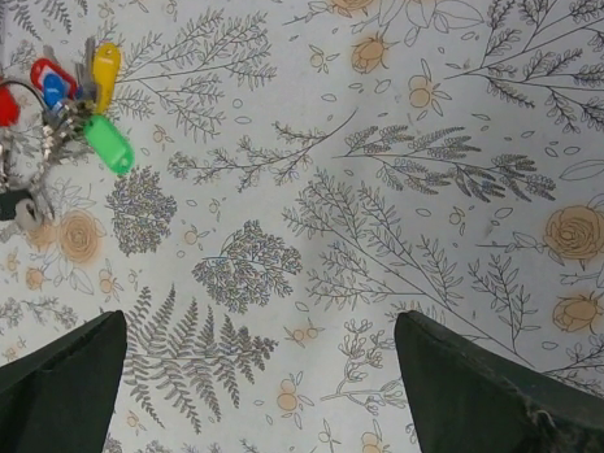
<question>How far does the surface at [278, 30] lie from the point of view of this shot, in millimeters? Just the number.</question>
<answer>309</answer>
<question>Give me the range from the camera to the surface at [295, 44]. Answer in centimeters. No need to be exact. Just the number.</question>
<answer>31</answer>
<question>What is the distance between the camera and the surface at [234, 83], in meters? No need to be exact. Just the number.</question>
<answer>0.32</answer>
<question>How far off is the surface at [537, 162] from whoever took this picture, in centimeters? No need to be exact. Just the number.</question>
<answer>26</answer>
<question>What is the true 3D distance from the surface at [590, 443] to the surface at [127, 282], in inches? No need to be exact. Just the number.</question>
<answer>13</answer>
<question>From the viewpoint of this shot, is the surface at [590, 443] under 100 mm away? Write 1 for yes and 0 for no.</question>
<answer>1</answer>
